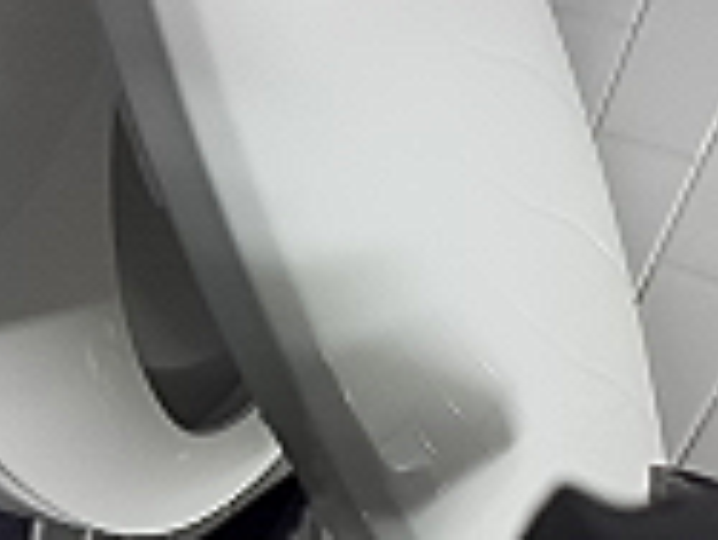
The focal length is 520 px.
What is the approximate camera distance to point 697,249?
41.2 cm

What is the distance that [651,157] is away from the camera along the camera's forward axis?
16.16 inches

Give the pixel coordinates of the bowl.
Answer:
(89, 405)

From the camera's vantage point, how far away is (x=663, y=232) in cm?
41.8

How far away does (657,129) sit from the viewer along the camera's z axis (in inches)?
15.98
